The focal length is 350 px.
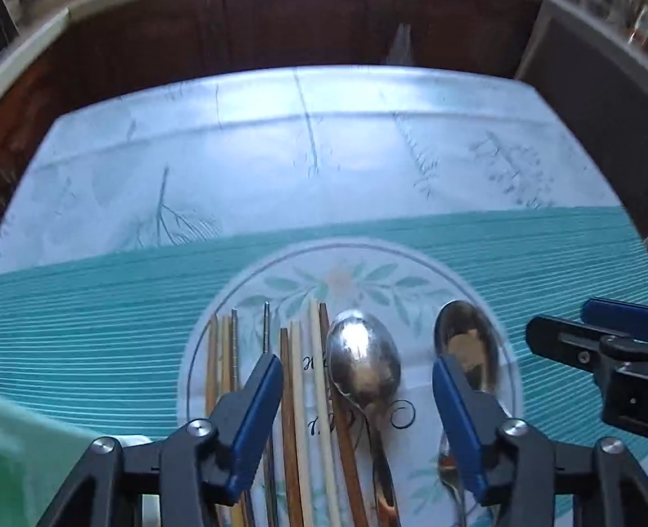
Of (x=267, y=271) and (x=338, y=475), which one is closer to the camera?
(x=338, y=475)

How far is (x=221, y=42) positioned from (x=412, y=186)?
684 millimetres

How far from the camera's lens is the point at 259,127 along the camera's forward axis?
0.310 metres

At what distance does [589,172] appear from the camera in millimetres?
293

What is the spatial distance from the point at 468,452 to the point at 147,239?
252mm

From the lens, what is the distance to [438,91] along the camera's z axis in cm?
35.1

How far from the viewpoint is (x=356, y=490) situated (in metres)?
0.158

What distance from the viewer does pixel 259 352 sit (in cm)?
20.2

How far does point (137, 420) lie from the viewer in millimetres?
178

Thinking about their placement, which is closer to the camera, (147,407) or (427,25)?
(147,407)

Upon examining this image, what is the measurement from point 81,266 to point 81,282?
1.5 cm

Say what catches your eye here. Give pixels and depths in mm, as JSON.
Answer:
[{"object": "teal tablecloth", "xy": [85, 300], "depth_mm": 219}]

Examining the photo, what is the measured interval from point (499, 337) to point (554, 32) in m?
0.916

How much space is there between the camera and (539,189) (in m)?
0.274

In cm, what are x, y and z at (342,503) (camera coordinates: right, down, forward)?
(0.7, 12.9, 15.7)

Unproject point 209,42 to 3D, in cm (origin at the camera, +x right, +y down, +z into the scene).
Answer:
(-28.0, -51.0, 66.4)

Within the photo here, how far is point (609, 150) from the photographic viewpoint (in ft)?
1.836

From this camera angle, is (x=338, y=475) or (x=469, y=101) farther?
(x=469, y=101)
